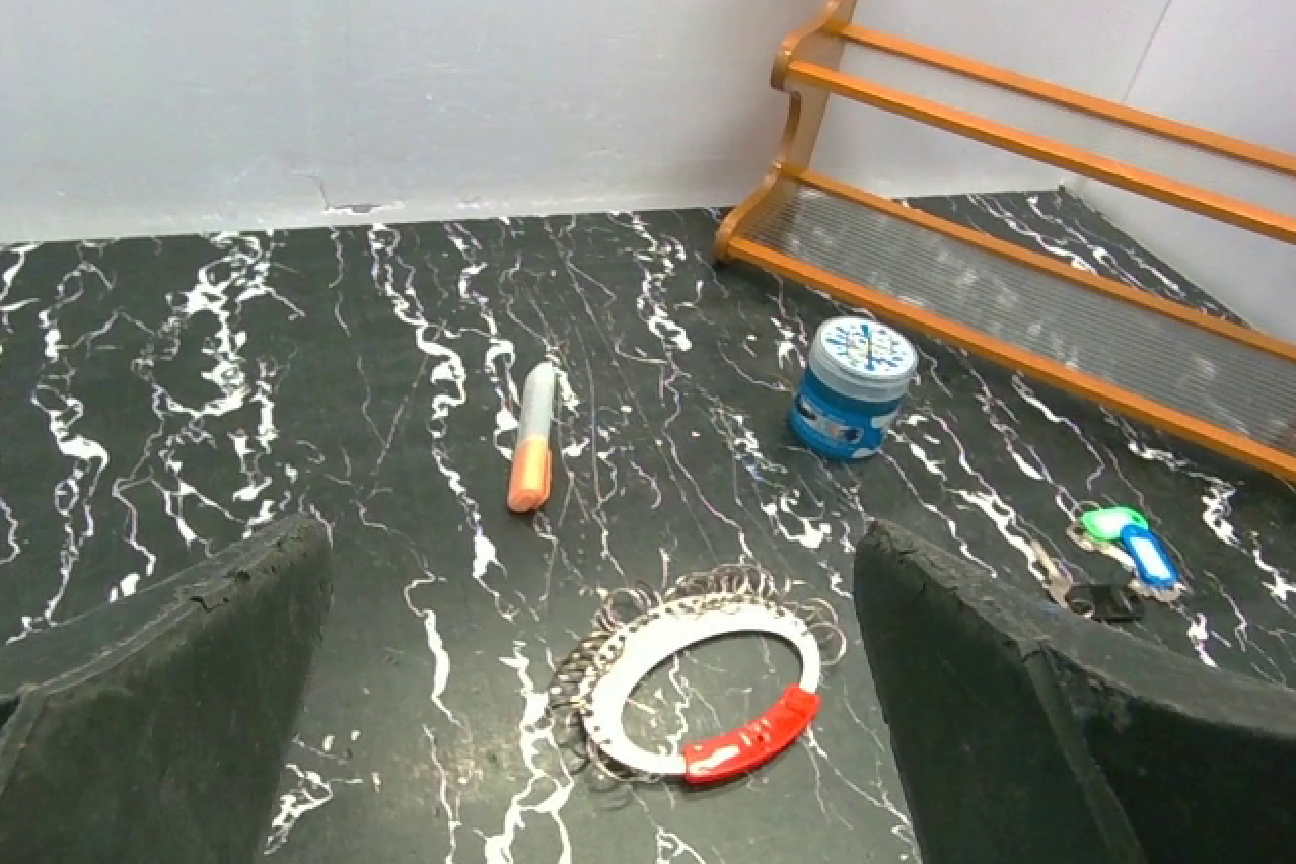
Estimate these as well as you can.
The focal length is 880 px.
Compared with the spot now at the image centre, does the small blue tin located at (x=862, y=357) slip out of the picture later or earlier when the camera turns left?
earlier

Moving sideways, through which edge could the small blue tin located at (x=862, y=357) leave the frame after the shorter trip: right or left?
right

